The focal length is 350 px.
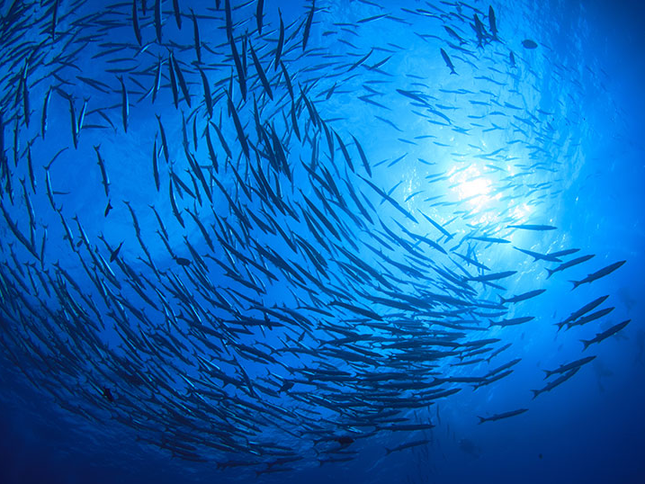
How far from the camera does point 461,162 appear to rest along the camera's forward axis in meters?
10.6

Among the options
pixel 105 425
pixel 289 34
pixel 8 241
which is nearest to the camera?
pixel 289 34

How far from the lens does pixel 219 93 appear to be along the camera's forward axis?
322 inches

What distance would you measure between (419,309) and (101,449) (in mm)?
23964

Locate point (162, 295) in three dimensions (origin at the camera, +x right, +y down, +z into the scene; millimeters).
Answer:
(-2905, 979, 6555)

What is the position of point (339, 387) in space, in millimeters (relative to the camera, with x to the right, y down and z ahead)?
(728, 5803, 13849)

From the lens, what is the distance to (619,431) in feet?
86.7

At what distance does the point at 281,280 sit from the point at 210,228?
9.48 feet

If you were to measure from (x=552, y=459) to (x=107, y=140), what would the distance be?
37890 millimetres

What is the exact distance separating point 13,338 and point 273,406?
48.7 ft

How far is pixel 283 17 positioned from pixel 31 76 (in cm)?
598

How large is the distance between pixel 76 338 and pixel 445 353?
533 inches

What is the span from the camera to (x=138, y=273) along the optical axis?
12194 millimetres

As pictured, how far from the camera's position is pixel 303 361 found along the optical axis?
13117 millimetres

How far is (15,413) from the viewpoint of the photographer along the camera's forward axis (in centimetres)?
2115

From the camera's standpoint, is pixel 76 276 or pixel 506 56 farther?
pixel 76 276

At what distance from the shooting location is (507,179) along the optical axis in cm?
1137

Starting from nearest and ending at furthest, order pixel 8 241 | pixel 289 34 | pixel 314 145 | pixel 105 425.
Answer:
pixel 314 145 < pixel 289 34 < pixel 8 241 < pixel 105 425

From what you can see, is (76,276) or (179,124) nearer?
(179,124)

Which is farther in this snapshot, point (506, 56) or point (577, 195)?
point (577, 195)

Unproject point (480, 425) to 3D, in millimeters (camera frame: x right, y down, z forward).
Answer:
(11119, 12850, 23587)

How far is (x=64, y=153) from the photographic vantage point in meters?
9.89

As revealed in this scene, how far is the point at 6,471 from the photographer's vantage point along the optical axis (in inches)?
925
